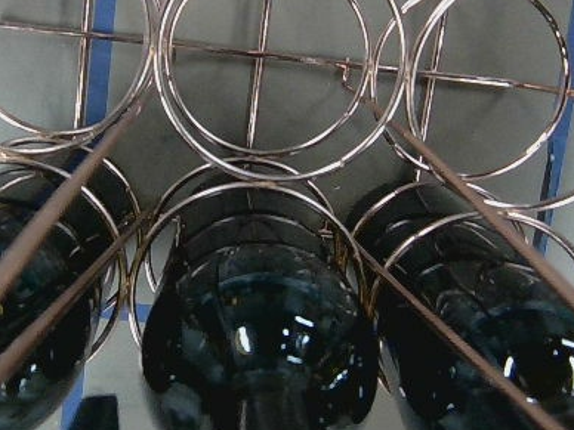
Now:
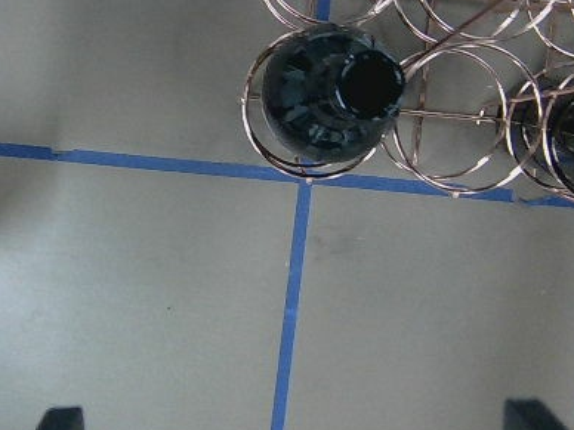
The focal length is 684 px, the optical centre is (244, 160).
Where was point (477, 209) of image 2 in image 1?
hidden
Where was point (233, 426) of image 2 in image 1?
out of view
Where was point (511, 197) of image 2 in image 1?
hidden
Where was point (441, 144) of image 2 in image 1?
hidden
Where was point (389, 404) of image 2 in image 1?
out of view
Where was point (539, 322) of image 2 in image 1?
out of view
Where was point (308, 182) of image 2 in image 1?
hidden
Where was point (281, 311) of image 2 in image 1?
out of view
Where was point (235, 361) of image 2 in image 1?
out of view
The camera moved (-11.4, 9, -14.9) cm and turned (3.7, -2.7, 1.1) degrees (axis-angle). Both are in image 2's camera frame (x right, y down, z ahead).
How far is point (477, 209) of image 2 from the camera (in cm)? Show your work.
Same point in image 1: hidden, so can't triangulate
Depth by eye: about 50.8 cm
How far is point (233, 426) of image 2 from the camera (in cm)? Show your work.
Same point in image 1: out of view, so can't triangulate
Depth by eye: about 52.7 cm
